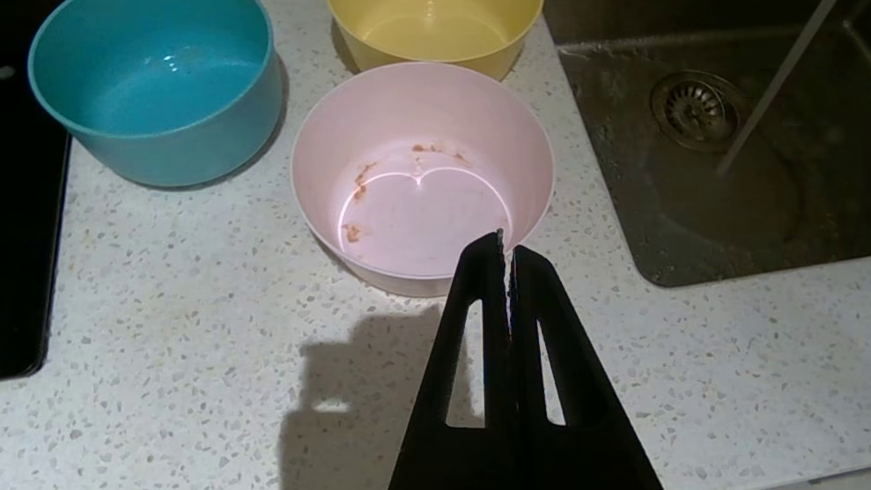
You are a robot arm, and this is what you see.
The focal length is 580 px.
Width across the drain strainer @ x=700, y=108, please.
4.1in
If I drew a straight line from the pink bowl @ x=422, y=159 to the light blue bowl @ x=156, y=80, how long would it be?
6.4in
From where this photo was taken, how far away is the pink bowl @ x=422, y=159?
12.5in
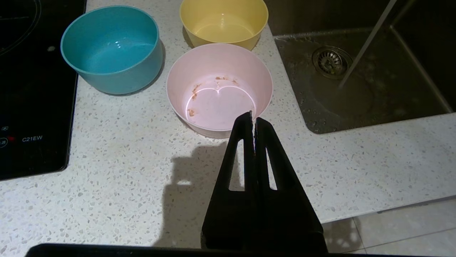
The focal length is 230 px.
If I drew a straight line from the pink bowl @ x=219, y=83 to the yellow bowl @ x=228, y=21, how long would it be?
4.7in
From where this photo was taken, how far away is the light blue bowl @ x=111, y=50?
13.0in
